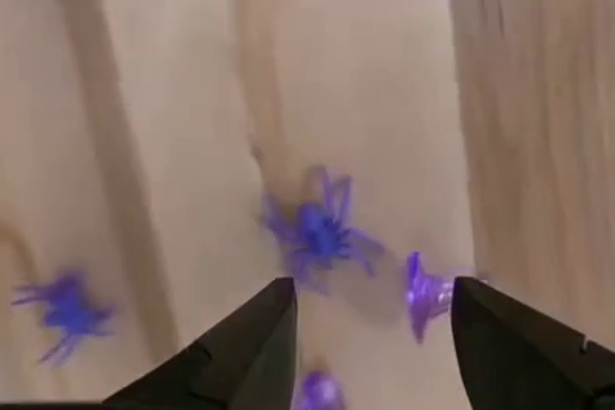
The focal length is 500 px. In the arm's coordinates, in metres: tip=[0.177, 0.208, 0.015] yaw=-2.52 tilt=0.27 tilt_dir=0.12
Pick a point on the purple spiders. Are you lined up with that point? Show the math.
Purple spiders: pixel (322, 232)
Where the gripper would land: (395, 262)
Offset right in the picture ≈ -0.019 m
Offset up in the picture ≈ 0.008 m
Picture right, in the arm's axes = (cos(yaw), sin(yaw)) = (cos(-2.52), sin(-2.52)) = (-0.813, -0.582)
Picture up, in the arm's axes = (-sin(yaw), cos(yaw)) = (0.582, -0.813)
Move = offset right × picture right + offset up × picture up = -0.019 × (-0.813, -0.582) + 0.008 × (0.582, -0.813) = (0.020, 0.005) m
New position = tip + move = (0.177, 0.208) + (0.020, 0.005) = (0.197, 0.213) m
Distance to move = √(0.020² + 0.005²) = 0.021 m
Lined up (within 0.02 m)? 0.021 ≥ 0.02, so no
